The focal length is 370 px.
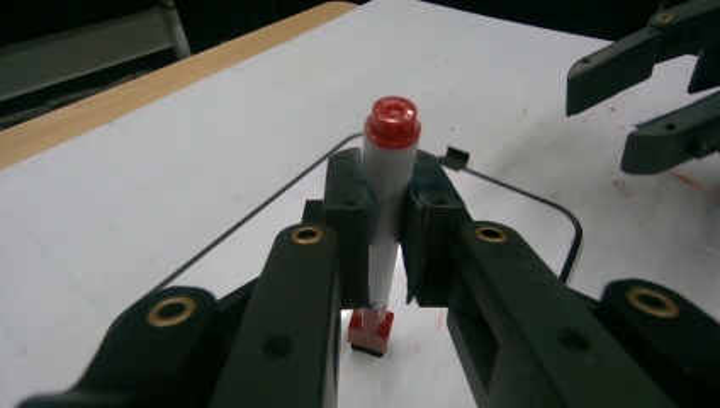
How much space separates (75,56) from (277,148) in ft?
4.769

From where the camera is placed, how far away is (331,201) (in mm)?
84

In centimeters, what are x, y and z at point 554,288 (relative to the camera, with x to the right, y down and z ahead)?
(3.3, 1.4, 6.2)

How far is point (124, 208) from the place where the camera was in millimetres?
223

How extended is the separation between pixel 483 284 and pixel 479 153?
0.686ft

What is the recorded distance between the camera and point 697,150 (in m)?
0.127

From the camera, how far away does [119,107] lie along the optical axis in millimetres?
336

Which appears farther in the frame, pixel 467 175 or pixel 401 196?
pixel 467 175

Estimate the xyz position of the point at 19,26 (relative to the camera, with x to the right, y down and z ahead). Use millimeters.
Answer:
(-1056, -552, 1142)

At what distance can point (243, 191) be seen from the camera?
23.3cm

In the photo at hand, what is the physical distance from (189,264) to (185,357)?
0.153m

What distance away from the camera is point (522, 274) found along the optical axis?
0.065 m

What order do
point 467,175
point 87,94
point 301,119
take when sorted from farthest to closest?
point 87,94 > point 301,119 > point 467,175

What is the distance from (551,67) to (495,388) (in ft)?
1.213

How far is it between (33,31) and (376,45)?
4.475 ft

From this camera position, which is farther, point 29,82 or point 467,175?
point 29,82

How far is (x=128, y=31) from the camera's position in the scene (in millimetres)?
1360

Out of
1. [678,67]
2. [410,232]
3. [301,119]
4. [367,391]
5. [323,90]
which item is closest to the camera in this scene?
[410,232]

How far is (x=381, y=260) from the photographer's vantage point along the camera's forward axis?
104 millimetres

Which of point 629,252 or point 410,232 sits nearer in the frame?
point 410,232

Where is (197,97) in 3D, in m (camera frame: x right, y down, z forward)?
(-0.139, -0.091, 0.317)

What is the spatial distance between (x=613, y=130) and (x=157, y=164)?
1.101ft

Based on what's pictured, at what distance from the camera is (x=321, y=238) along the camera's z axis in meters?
0.076
